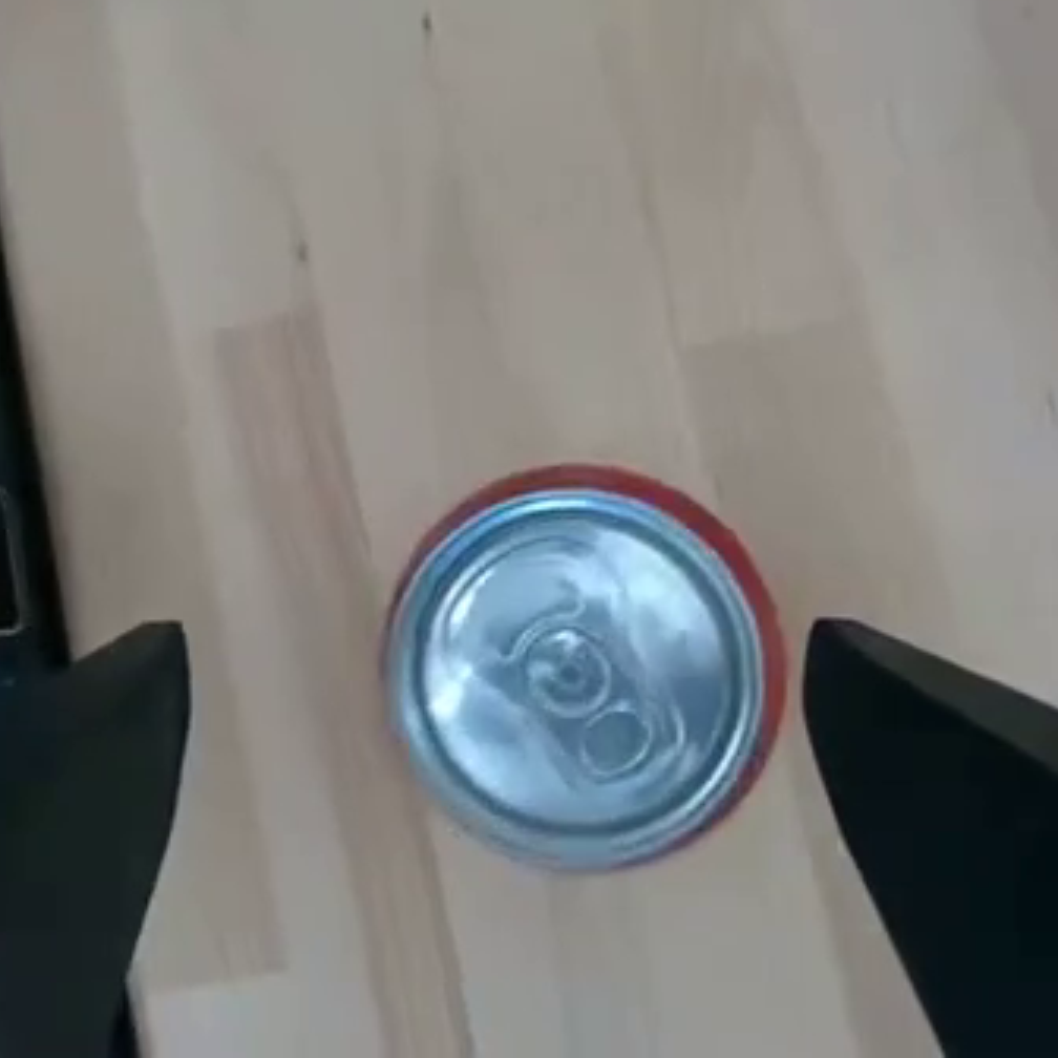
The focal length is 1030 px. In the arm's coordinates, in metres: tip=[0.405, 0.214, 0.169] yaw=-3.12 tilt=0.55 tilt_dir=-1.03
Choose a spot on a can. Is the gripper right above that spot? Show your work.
Can: pixel (580, 653)
Spot straight below the gripper: (564, 652)
Gap right in the picture ~ 0.003 m
Gap up in the picture ~ 0.000 m
Picture right, in the arm's axes = (cos(yaw), sin(yaw)) = (cos(-3.12), sin(-3.12)) = (-1.000, -0.022)
Picture up, in the arm's axes = (-sin(yaw), cos(yaw)) = (0.022, -1.000)
Move = gap right * picture right + gap up * picture up = 0.003 * (-1.000, -0.022) + 0.000 * (0.022, -1.000) = (-0.003, 0.000) m
Target = tip + move = (0.405, 0.214) + (-0.003, 0.000) = (0.402, 0.214) m
Length of the move = sqrt((-0.003)**2 + 0.000**2) = 0.003 m
Lined up (within 0.02 m)? 0.003 < 0.02, so yes
